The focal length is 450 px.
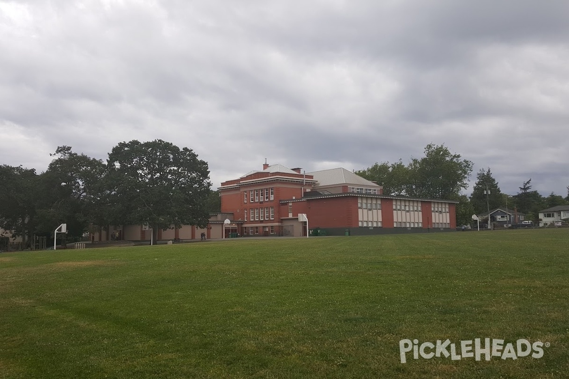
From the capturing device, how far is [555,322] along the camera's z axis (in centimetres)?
891

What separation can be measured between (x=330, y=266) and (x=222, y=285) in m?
5.69

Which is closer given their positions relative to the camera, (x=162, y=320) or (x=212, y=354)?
(x=212, y=354)

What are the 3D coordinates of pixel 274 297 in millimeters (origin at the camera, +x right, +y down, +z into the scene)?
(-301, 3184, 13281)

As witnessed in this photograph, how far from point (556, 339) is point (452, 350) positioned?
72.8 inches

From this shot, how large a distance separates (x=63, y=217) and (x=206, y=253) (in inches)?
1861

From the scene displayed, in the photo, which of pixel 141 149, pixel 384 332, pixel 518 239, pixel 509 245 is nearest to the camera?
pixel 384 332

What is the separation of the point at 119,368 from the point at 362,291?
7533 mm

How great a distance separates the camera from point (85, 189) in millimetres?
71938

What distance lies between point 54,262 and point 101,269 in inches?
337

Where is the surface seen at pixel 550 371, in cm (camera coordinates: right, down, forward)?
(389, 266, 658)

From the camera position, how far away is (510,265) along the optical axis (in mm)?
17719

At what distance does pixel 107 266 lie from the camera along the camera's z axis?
2405cm

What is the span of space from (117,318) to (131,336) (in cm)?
211

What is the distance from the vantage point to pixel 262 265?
21.2 meters

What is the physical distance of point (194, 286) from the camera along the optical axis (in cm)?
1623

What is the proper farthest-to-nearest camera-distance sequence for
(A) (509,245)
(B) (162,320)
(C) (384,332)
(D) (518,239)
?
(D) (518,239) > (A) (509,245) > (B) (162,320) > (C) (384,332)

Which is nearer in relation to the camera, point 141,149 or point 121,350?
point 121,350

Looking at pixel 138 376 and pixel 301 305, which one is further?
pixel 301 305

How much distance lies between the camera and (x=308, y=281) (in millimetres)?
15883

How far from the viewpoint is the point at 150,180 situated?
68.4 meters

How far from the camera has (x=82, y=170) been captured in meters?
70.2

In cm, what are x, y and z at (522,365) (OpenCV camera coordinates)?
(366, 271, 690)
